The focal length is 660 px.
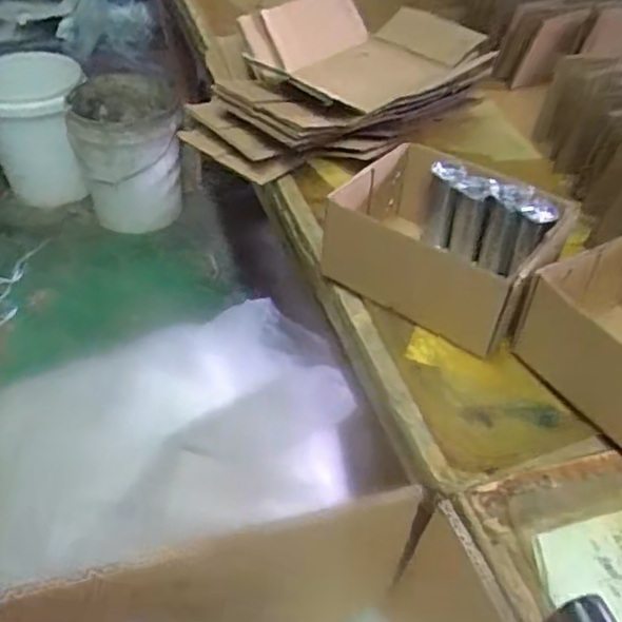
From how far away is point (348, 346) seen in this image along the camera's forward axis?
0.66m

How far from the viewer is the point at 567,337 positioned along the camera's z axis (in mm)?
529

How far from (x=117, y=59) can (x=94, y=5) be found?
195 millimetres

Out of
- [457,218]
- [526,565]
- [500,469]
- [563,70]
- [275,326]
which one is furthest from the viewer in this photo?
[275,326]

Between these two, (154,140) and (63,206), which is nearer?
(154,140)

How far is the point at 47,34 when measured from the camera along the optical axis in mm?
2122

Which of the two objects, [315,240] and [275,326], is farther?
[275,326]

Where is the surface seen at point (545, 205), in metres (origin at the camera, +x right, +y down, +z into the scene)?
(0.226, -0.102, 0.632)

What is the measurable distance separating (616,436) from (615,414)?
19mm

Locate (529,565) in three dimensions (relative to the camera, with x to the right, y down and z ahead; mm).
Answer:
(152, 177, 456)

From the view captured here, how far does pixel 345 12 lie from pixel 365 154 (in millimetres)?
271

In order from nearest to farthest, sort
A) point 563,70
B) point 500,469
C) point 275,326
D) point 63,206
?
point 500,469
point 563,70
point 275,326
point 63,206

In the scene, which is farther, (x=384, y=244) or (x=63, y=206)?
(x=63, y=206)

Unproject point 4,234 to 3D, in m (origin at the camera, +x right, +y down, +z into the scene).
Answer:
(-0.946, -0.236, 2.026)

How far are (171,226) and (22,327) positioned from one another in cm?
57.7

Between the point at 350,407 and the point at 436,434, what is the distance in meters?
0.77

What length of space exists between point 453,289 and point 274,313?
3.278 feet

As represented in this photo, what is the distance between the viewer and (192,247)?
2.18m

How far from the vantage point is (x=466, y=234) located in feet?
2.23

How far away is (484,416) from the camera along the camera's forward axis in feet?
1.83

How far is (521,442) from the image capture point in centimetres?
53.7

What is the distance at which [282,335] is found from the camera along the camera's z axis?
61.80 inches

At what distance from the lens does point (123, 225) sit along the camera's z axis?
2.19 meters
